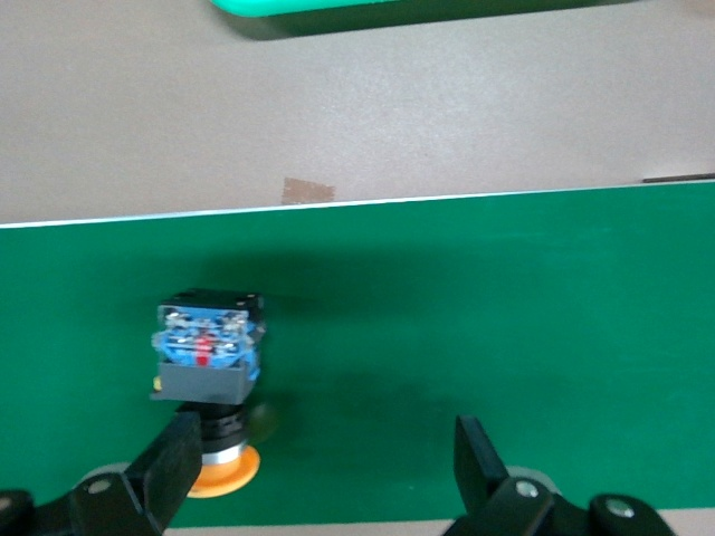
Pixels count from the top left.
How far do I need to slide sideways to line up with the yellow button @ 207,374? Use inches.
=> 1.8 in to the left.
